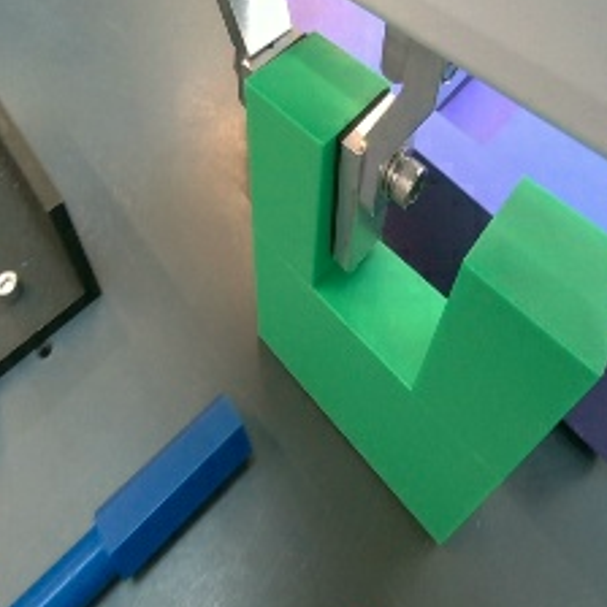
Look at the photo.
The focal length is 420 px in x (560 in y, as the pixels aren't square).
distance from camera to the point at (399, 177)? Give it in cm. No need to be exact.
It's about 12 centimetres away.
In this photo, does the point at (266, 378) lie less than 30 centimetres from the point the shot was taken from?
Yes.
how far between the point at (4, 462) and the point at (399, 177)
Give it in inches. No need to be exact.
About 7 inches.
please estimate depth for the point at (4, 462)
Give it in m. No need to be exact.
0.16 metres, roughly.
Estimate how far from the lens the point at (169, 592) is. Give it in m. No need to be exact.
About 0.15 metres from the camera.
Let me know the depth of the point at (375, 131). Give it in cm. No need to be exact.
Roughly 11 centimetres from the viewpoint.
